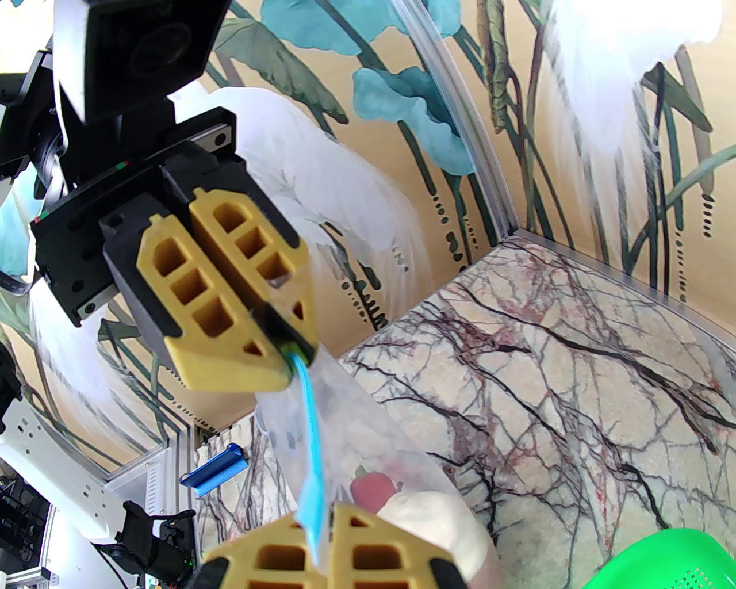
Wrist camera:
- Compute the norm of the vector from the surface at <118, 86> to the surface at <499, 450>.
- about 42.9cm
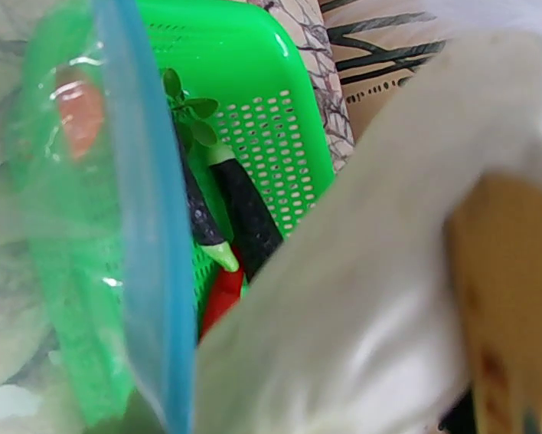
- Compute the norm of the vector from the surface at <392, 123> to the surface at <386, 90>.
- about 70.5cm
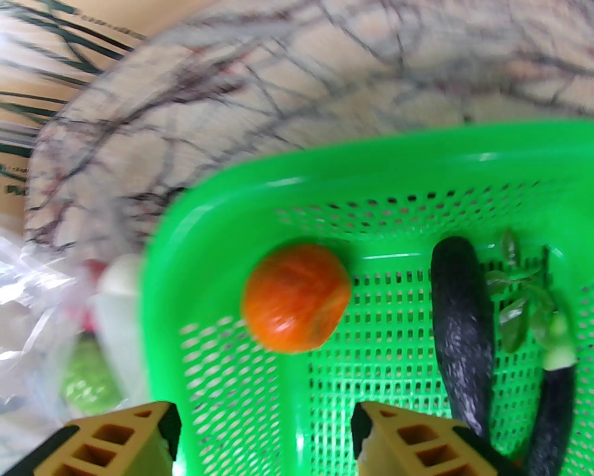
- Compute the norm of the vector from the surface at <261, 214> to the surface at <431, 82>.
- about 15.1cm
